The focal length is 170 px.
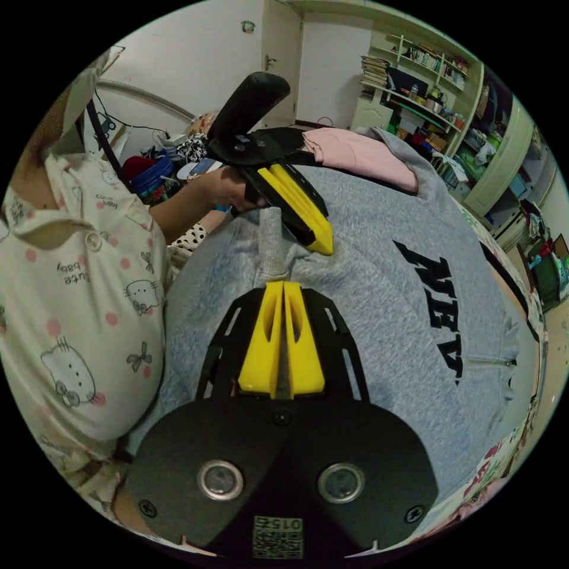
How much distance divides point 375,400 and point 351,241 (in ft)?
0.939

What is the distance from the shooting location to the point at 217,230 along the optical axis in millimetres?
330

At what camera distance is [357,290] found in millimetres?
256

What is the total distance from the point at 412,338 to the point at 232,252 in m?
0.357

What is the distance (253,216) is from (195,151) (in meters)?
1.269

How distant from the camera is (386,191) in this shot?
410 mm

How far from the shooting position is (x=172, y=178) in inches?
37.68

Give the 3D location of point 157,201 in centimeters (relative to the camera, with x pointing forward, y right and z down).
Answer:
(96.4, -94.4, -65.9)

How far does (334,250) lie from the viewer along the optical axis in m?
0.278

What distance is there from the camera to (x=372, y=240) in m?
0.322

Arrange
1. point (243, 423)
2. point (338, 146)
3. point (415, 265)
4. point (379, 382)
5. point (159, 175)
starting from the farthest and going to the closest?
point (159, 175)
point (338, 146)
point (415, 265)
point (379, 382)
point (243, 423)

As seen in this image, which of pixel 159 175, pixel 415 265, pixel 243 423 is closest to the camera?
pixel 243 423

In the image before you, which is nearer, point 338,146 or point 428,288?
point 428,288

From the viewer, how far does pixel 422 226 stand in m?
0.363

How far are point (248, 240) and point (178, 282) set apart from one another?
161 mm

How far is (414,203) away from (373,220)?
24.3 cm

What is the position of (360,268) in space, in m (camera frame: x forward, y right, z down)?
(0.259, 0.131, -0.033)

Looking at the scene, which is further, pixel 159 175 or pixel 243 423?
pixel 159 175

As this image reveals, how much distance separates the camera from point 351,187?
405 mm

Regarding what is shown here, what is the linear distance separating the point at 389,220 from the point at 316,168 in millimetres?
274

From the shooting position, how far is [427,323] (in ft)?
0.818

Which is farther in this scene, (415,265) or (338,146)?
(338,146)

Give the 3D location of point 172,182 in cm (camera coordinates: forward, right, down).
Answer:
(94.0, -81.2, -77.9)
